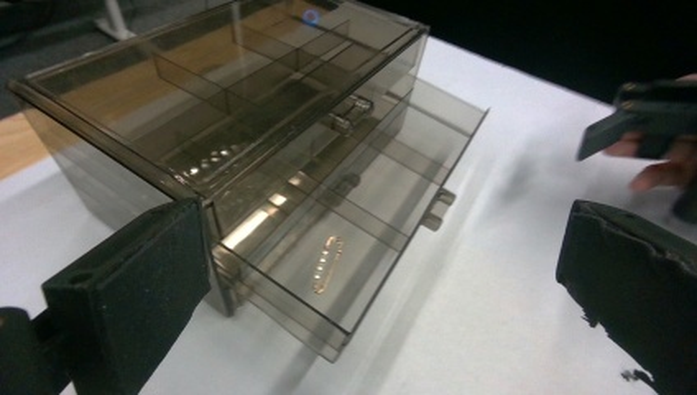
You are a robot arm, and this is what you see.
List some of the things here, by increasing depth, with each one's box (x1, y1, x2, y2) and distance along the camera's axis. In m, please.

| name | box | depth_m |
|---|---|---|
| transparent brown drawer box | [10, 0, 483, 360] | 0.196 |
| gold hair clip | [312, 235, 344, 295] | 0.252 |

